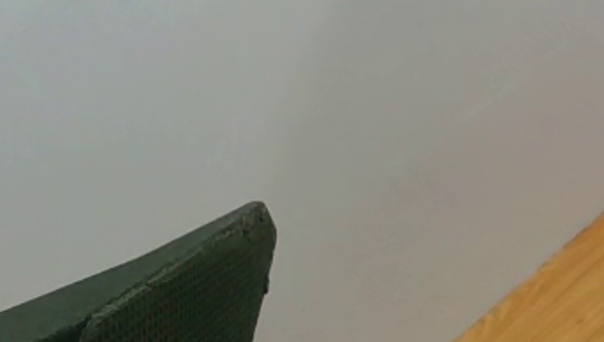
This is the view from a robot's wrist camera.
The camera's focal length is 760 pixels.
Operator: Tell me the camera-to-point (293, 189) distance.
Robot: 68.1 cm
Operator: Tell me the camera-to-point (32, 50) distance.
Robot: 55.2 cm
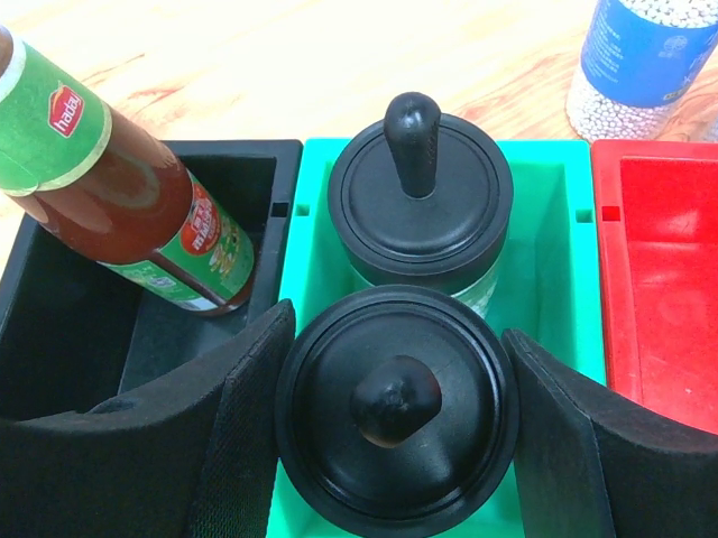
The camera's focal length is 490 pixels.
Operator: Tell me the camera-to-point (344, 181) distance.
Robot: 16.4 cm
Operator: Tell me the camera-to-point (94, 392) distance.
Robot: 25.6 cm
